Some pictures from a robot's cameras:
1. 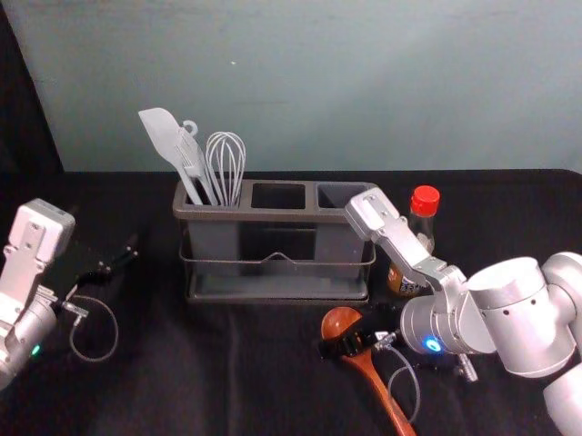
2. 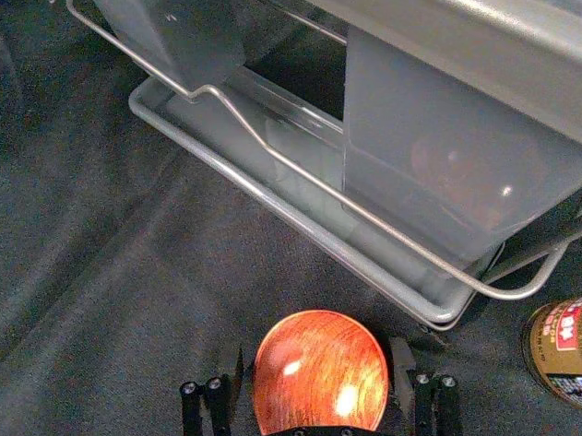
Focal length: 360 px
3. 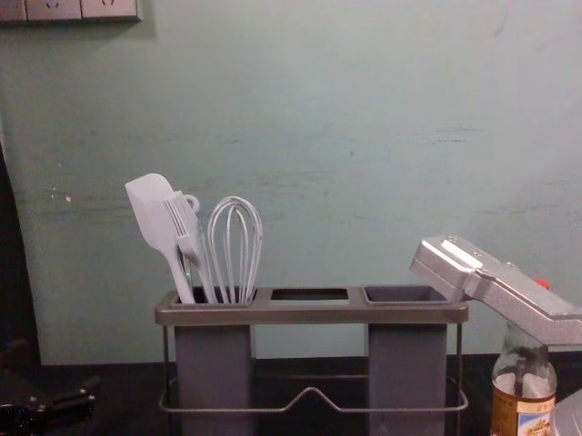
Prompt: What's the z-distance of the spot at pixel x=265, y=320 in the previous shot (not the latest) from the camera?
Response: Roughly 7.7 in.

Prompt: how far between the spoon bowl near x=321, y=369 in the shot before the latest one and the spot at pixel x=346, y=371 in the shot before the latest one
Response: Straight line: 0.5 in.

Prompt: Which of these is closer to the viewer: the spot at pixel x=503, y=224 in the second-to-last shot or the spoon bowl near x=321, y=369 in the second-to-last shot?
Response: The spot at pixel x=503, y=224 in the second-to-last shot is in front.

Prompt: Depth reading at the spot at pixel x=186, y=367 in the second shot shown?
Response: Around 7.6 in.

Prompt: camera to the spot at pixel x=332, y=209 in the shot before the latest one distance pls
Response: About 8.0 in.

